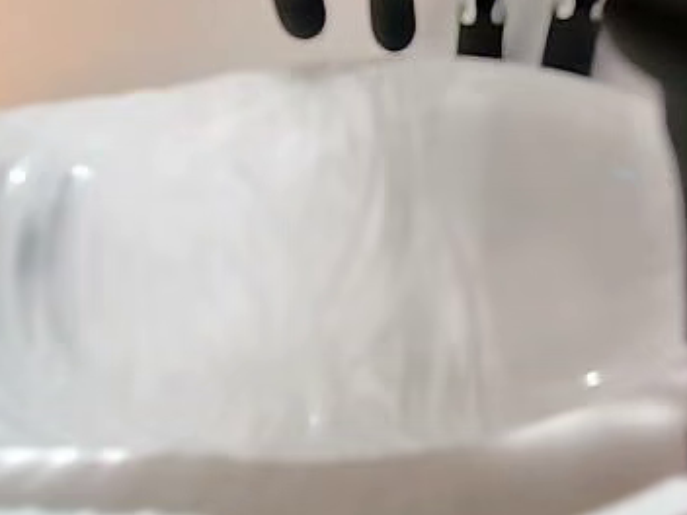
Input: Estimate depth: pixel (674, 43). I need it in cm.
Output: 5.3
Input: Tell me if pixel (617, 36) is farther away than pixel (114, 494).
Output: Nope.
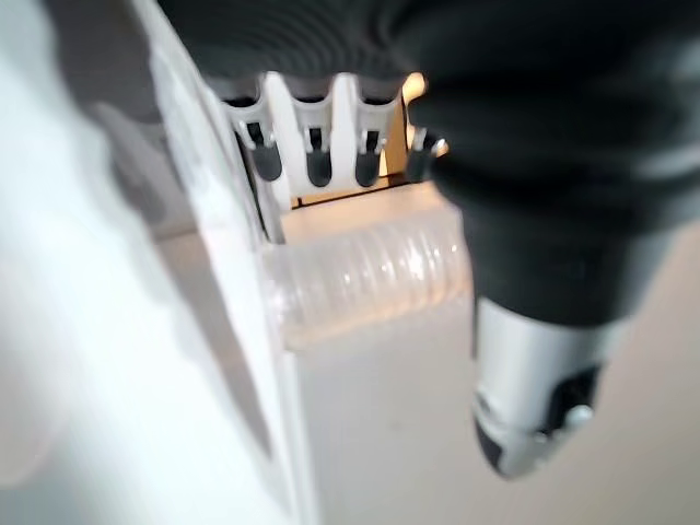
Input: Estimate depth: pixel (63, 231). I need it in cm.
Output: 11.4
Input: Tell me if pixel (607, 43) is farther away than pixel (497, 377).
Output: Nope.
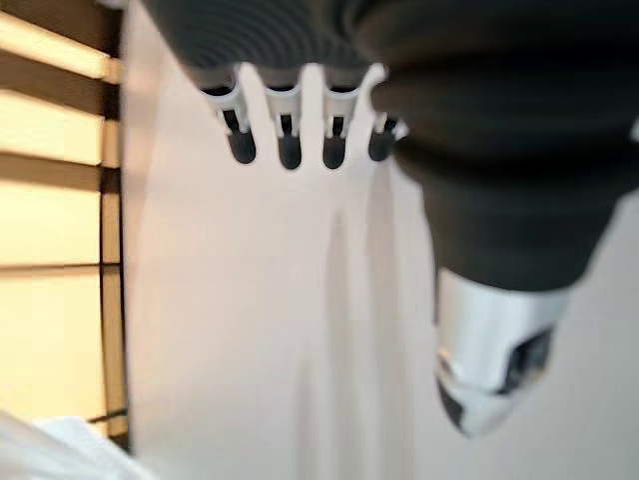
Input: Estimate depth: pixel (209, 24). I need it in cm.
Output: 7.0
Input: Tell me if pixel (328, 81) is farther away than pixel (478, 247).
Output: Yep.
